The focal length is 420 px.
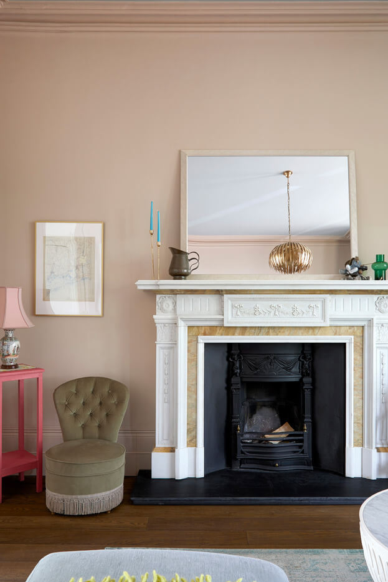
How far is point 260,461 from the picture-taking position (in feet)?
10.4

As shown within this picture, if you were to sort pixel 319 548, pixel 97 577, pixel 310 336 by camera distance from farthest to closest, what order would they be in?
pixel 310 336 > pixel 319 548 > pixel 97 577

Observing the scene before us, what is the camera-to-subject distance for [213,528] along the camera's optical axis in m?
2.40

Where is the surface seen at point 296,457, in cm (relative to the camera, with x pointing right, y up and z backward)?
(78, -127, -316)

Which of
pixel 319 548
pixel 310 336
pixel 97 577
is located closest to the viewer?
pixel 97 577

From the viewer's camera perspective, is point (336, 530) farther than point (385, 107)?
No

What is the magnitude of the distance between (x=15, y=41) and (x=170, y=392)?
2.96 metres

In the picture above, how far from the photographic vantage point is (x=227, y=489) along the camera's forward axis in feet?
9.26

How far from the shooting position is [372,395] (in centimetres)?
302

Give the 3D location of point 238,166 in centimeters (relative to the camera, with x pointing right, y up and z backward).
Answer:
(34, 96, -326)

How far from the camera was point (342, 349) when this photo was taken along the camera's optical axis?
3.14 m

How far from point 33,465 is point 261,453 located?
1.65m

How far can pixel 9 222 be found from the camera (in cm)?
336

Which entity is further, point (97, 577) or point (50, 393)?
point (50, 393)

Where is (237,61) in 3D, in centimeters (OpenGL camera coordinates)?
(34, 179, -333)

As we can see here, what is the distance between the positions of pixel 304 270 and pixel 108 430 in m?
1.86

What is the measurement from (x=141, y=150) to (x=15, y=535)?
2723mm

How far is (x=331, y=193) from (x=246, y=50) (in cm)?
130

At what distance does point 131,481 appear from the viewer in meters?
3.09

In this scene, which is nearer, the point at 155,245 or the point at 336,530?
the point at 336,530

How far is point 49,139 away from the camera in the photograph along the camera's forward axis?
3356mm

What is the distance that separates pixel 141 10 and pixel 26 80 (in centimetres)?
104

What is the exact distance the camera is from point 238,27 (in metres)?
3.32
